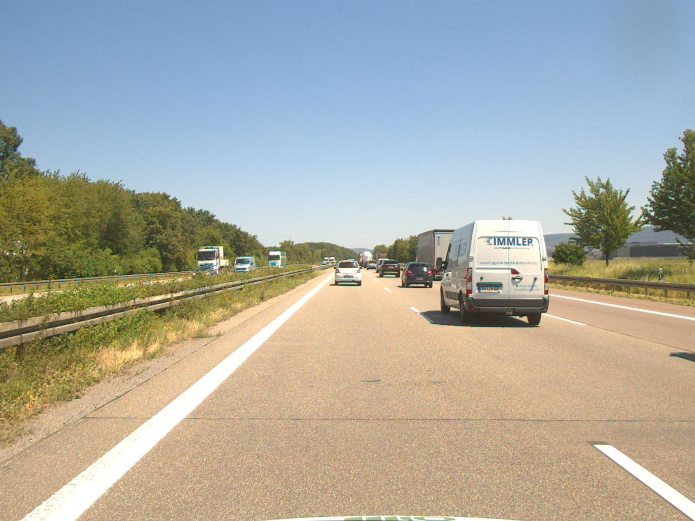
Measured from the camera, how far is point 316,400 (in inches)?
298

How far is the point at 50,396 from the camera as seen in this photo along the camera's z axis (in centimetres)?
784

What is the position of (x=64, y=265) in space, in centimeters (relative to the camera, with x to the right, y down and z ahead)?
(-2630, 47, 6580)

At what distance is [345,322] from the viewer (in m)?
16.9

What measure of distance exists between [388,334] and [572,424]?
7873 millimetres

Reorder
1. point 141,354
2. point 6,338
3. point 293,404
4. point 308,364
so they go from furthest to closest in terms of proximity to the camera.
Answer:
point 141,354 → point 308,364 → point 6,338 → point 293,404

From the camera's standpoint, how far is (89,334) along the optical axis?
10.8m

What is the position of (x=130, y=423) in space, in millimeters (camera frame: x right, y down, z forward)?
(-1949, 1402, 6368)

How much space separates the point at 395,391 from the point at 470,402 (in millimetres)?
946

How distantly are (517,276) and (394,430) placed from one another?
1003 centimetres

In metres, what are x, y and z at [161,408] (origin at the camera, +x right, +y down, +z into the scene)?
(-1.86, 1.41, 7.09)

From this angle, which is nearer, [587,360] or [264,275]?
[587,360]

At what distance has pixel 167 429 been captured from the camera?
6494 millimetres

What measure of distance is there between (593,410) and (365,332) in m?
7.73

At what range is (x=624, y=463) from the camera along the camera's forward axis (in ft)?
17.1

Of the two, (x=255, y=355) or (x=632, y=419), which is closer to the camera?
(x=632, y=419)

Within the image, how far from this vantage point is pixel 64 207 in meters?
71.0

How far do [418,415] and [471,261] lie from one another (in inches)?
394

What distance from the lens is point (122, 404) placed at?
7336 millimetres

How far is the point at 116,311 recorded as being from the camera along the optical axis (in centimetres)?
1264

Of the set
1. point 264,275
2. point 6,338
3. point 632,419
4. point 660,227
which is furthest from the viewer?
point 660,227

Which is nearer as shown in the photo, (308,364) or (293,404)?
(293,404)

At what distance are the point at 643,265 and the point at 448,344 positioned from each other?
3235 centimetres
